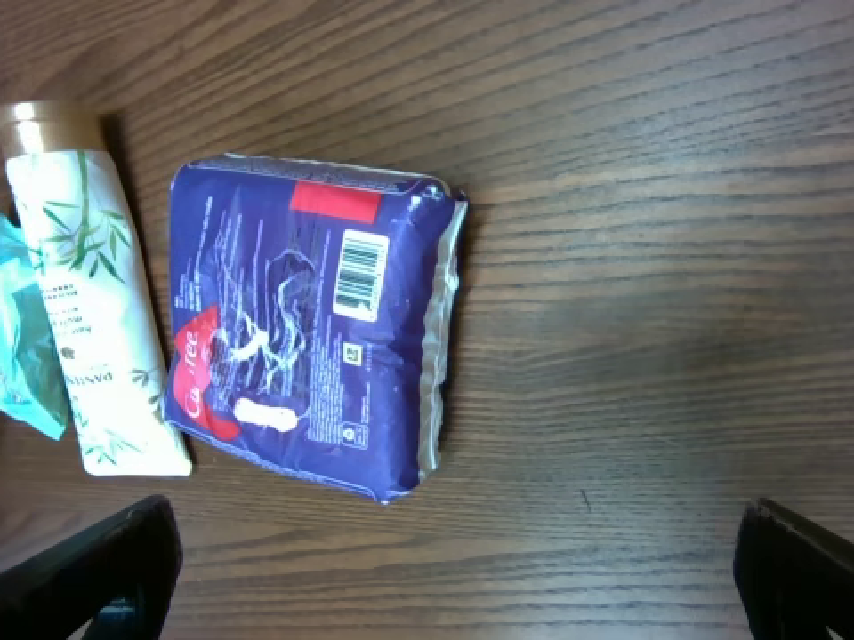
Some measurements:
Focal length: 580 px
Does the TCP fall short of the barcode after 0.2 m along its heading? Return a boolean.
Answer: false
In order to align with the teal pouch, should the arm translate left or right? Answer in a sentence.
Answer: That's left.
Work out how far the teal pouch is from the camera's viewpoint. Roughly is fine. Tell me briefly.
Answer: Close to 0.34 m.
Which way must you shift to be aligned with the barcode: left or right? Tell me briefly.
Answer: Left, as far as I can tell.
